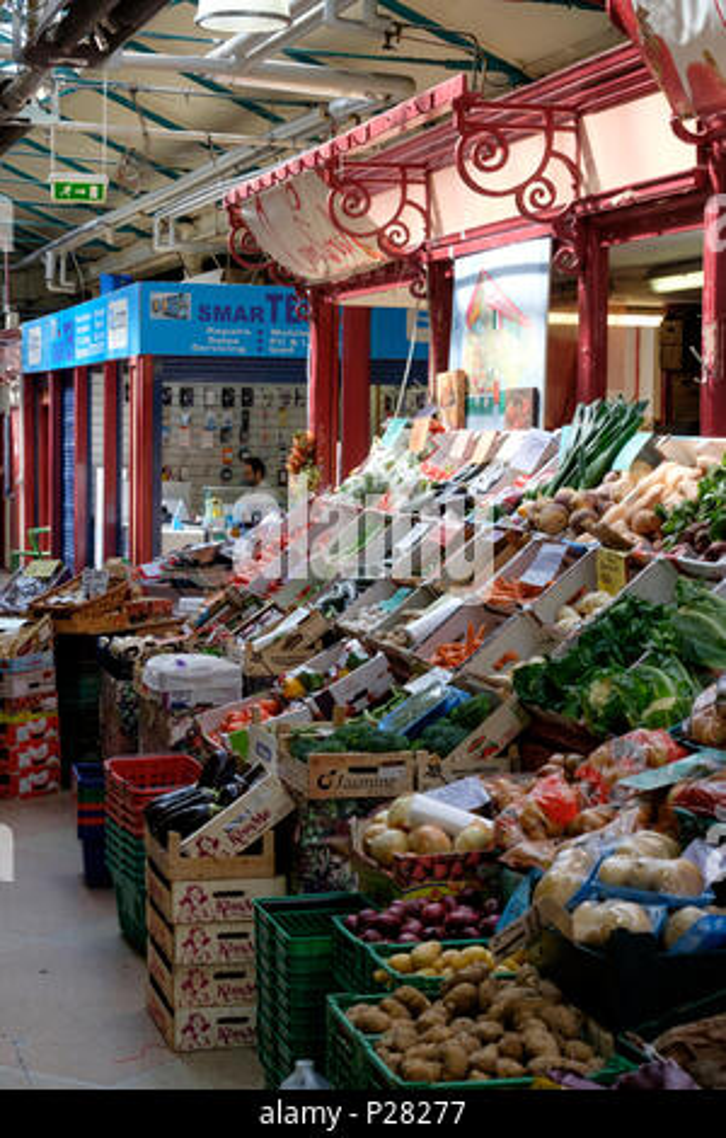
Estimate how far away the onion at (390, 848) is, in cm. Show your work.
Edges: (369, 846), (407, 846)
Real size ≈ 10.8 cm
Size in the image = 407 - 369 = 38 px
Focal length ≈ 1510 px
Distance from the camera = focal length * real size / size in the image = 1510 * 10.8 / 38 = 429.2 cm
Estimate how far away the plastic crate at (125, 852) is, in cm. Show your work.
Edges: (113, 819), (113, 884)
Real size ≈ 25.8 cm
Size in the image = 884 - 819 = 65 px
Distance from the camera = focal length * real size / size in the image = 1510 * 25.8 / 65 = 599.4 cm
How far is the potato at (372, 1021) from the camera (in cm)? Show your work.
Edges: (354, 1020), (391, 1020)
Real size ≈ 7.9 cm
Size in the image = 391 - 354 = 37 px
Distance from the camera = focal length * real size / size in the image = 1510 * 7.9 / 37 = 322.4 cm
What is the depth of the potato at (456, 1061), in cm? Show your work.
Edges: (454, 1043), (455, 1081)
Real size ≈ 7.3 cm
Size in the image = sqrt((455 - 454)^2 + (1081 - 1043)^2) = 38 px
Distance from the camera = focal length * real size / size in the image = 1510 * 7.3 / 38 = 290.1 cm
